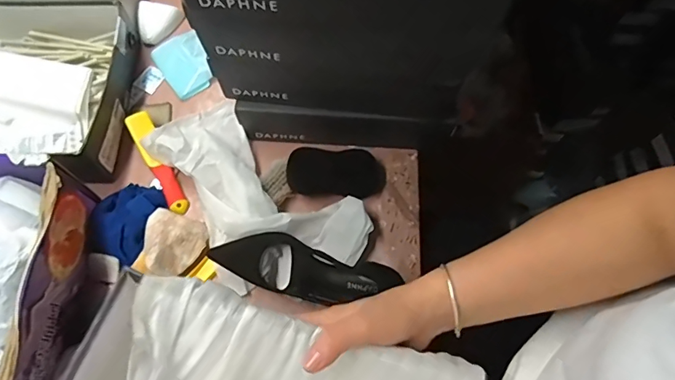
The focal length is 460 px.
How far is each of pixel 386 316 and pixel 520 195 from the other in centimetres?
118.4

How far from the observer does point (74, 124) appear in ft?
2.235

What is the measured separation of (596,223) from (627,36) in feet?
3.765

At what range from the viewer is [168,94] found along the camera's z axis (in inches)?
28.53

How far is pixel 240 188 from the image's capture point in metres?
0.610

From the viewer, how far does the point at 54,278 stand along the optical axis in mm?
541

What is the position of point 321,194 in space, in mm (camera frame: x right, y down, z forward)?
(-23, 6, 658)

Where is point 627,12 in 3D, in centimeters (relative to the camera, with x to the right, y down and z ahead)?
(73.4, -44.9, 115.8)

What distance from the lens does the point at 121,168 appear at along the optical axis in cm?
68.4

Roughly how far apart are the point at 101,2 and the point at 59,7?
7.1 centimetres

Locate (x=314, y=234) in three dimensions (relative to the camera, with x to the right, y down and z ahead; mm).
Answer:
(-31, 58, 623)

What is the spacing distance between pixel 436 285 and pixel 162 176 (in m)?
0.445

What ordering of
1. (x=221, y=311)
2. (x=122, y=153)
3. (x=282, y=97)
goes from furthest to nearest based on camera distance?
1. (x=122, y=153)
2. (x=282, y=97)
3. (x=221, y=311)

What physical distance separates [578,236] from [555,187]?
1147 millimetres

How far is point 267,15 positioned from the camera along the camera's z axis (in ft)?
1.420

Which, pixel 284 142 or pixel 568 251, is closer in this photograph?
pixel 568 251

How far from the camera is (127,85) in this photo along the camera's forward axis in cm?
68.8

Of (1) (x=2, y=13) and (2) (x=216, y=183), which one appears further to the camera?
(1) (x=2, y=13)

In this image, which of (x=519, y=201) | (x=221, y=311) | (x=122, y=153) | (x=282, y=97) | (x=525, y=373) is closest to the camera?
(x=221, y=311)

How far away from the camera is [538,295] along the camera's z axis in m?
0.380

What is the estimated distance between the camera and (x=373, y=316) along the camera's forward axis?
363 mm

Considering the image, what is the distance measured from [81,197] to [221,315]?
349 millimetres
